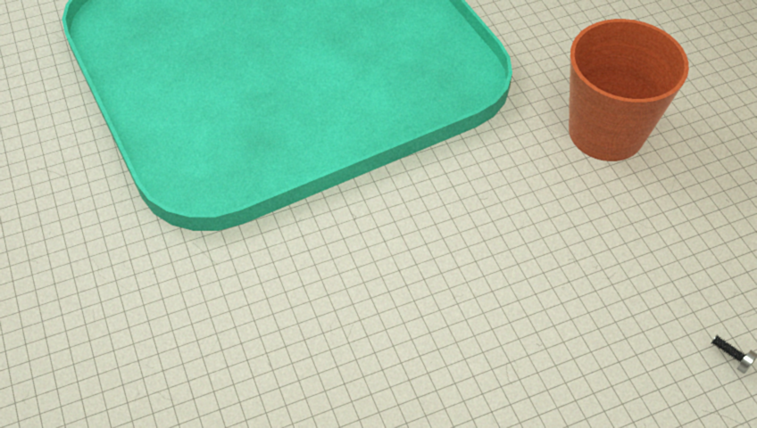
1. How far does the camera sit from the bolt near (736, 354)?
Options: 1.251 metres | 0.262 metres | 0.572 metres | 2.732 metres
0.572 metres
2. Identify the one closer to the camera: the spot at (526, 359) or the spot at (750, 54).
Options: the spot at (750, 54) | the spot at (526, 359)
the spot at (526, 359)
3. Find the distance between the spot at (89, 6) and the camera.
Options: 0.769 metres | 4.433 metres | 1.379 metres | 2.472 metres
0.769 metres
4. how much behind the spot at (63, 309) is the spot at (234, 68)
Options: 0.180 metres | 0.126 metres
0.126 metres
5. Tell which is farther away: the spot at (187, 38) or the spot at (708, 351).
Options: the spot at (708, 351) | the spot at (187, 38)
the spot at (187, 38)
